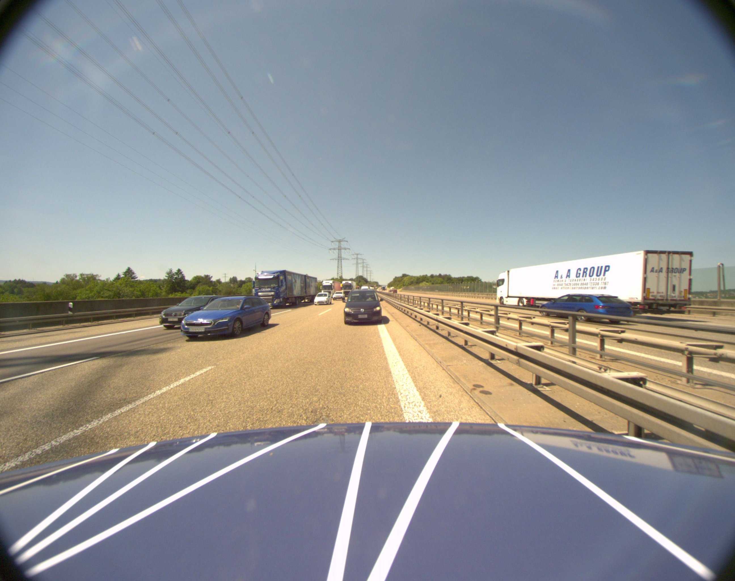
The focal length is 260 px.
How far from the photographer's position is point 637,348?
4196 mm

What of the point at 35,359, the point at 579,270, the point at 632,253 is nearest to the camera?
the point at 35,359

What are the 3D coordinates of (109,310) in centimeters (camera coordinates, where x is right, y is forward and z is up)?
(-1683, 1676, -113)

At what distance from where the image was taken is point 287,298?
2679 centimetres

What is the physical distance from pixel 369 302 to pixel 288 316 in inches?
318

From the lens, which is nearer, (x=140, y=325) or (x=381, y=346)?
(x=381, y=346)

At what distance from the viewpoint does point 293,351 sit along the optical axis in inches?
292

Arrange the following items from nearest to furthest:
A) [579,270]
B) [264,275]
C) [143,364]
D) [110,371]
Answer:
1. [110,371]
2. [143,364]
3. [579,270]
4. [264,275]

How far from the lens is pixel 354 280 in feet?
214

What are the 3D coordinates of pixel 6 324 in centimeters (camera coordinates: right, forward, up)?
(-1561, 1110, -133)

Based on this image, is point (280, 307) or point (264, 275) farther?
point (280, 307)

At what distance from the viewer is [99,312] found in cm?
1613

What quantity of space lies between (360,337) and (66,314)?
56.8 feet

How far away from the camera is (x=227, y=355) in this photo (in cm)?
703

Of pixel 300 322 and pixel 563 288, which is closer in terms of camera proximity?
pixel 300 322

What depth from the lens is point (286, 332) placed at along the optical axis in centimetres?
1091

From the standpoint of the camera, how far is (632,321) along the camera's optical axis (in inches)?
421

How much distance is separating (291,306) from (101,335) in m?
18.4

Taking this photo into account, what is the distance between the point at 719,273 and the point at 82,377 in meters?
23.6

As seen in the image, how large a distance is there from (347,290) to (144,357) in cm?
5518

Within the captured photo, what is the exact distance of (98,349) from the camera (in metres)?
8.51

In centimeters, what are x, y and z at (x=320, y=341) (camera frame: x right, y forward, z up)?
(-164, 881, -162)

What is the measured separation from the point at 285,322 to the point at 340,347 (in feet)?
26.1
